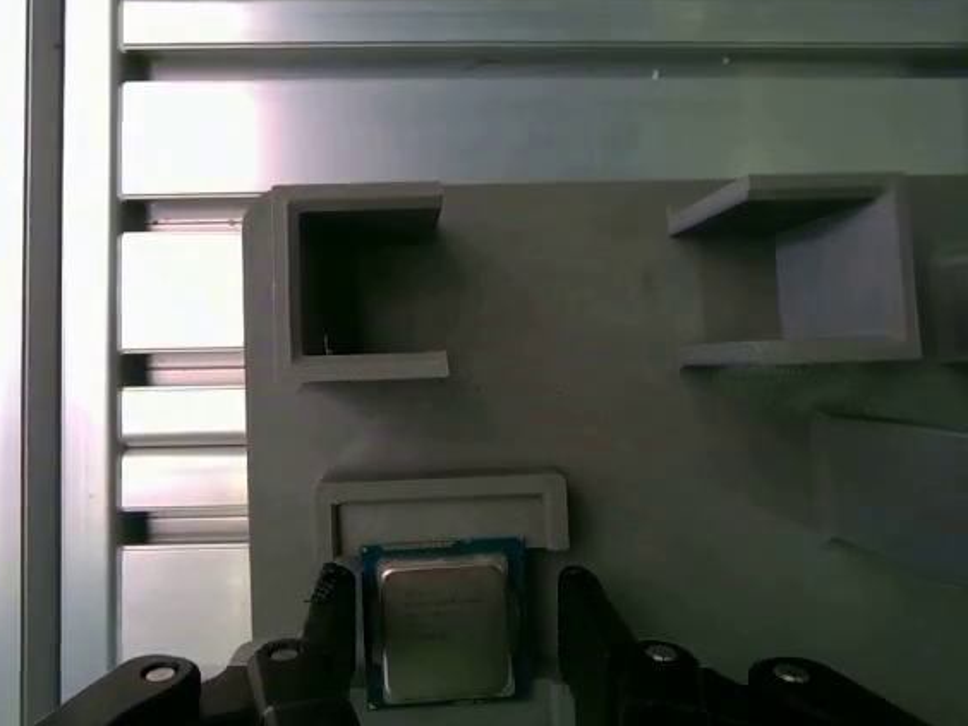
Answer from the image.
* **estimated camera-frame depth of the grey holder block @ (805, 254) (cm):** 16.0
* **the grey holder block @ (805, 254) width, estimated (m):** 0.047
